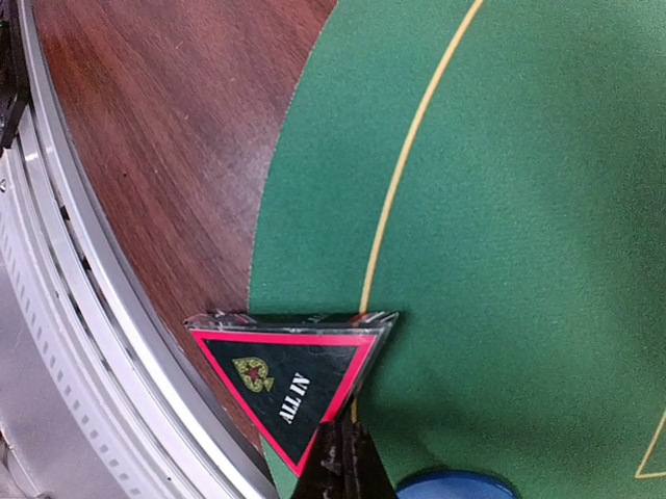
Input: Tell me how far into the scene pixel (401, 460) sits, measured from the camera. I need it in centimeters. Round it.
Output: The depth is 10 centimeters.
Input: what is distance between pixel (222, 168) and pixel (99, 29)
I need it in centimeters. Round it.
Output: Approximately 12 centimeters.
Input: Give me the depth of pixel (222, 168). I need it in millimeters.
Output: It's about 107 millimeters away.
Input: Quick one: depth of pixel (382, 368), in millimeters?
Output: The depth is 94 millimeters.
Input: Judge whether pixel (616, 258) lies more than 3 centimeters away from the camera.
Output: yes
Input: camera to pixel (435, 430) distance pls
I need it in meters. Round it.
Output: Looks like 0.09 meters.
